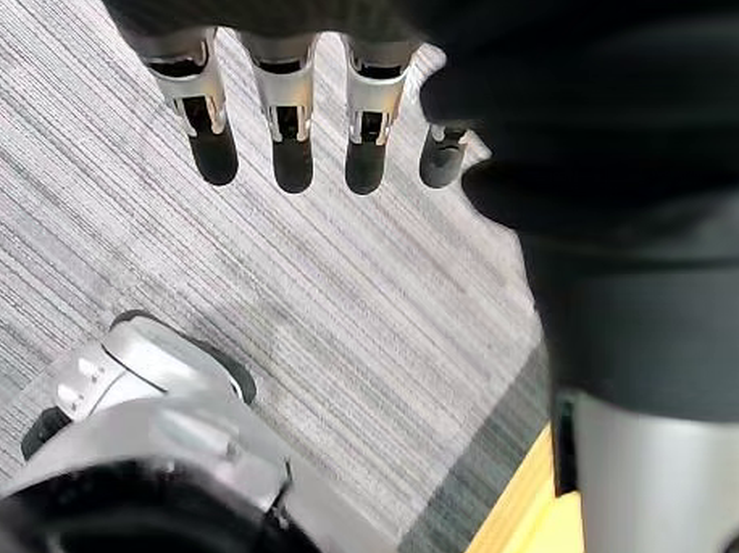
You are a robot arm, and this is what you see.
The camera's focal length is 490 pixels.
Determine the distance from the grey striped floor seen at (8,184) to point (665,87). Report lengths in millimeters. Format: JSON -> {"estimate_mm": 626}
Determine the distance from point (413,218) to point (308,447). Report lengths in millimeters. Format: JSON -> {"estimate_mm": 335}
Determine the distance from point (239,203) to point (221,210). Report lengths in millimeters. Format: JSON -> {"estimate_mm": 24}
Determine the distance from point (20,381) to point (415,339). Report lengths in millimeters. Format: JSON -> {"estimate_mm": 466}
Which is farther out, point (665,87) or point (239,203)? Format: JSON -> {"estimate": "point (239,203)"}
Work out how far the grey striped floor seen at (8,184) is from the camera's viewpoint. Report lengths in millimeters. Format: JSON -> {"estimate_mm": 504}
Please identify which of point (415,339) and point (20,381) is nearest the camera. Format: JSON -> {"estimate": "point (20,381)"}
